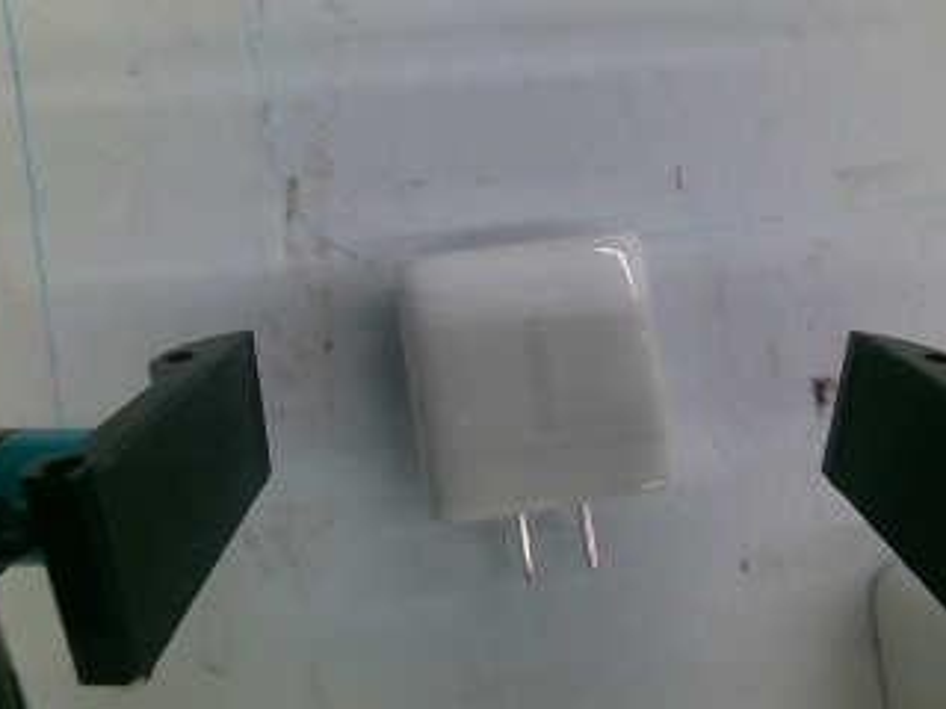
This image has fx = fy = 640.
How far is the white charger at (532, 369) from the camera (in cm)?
12.3
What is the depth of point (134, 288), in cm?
13.9
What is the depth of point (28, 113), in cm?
13.9
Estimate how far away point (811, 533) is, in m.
0.142
